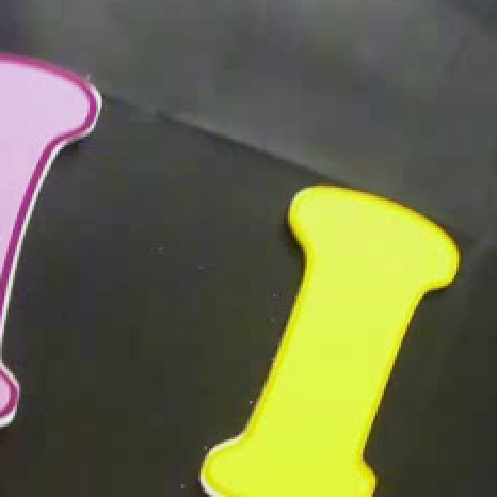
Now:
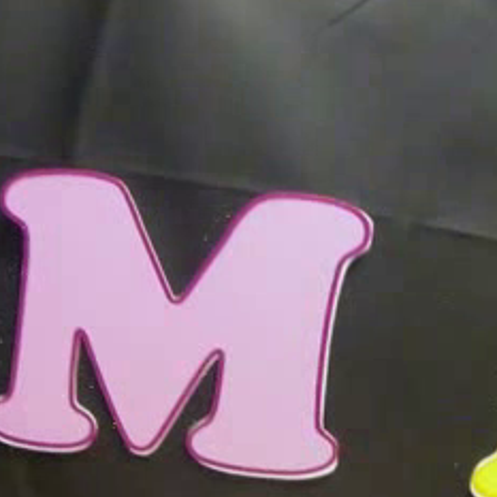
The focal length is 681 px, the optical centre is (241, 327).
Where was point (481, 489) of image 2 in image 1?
[214, 482]
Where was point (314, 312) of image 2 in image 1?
[7, 205]
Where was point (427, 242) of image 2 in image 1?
[174, 140]
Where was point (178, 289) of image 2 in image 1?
out of view
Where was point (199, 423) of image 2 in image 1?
out of view
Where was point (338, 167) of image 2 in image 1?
[79, 36]
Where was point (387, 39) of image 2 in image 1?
out of view
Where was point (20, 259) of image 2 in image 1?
out of view
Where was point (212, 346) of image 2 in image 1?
out of view
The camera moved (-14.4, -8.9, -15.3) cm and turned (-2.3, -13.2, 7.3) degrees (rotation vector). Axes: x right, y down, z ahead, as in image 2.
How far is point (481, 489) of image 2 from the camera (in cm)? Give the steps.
Same point in image 1: (214, 482)
Lens distortion: too large to triangulate
Estimated depth: about 69.3 cm
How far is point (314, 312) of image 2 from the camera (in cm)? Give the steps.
Same point in image 1: (7, 205)
Lens distortion: too large to triangulate
Estimated depth: about 65.3 cm
